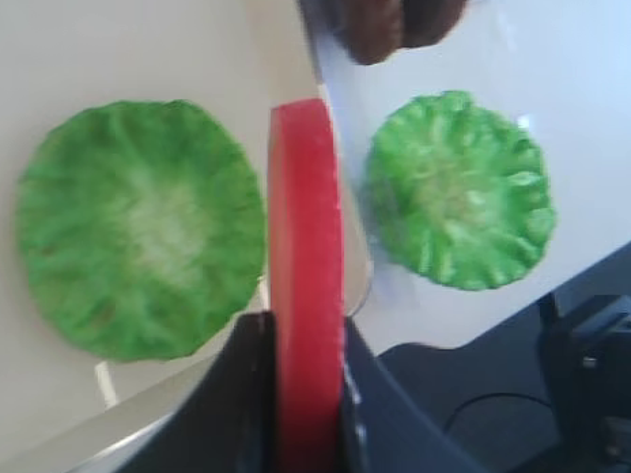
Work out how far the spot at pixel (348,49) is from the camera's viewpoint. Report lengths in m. Close to 0.361m.
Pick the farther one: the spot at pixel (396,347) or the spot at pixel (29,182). It's the spot at pixel (396,347).
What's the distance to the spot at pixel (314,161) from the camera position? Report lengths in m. Around 0.093m.
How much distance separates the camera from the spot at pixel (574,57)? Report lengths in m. 0.532m, roughly.
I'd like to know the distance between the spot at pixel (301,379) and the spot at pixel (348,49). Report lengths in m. Somewhere around 0.301m.
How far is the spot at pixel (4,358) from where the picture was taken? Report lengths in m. Estimated at 0.288m.
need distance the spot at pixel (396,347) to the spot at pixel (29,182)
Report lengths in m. 0.256m
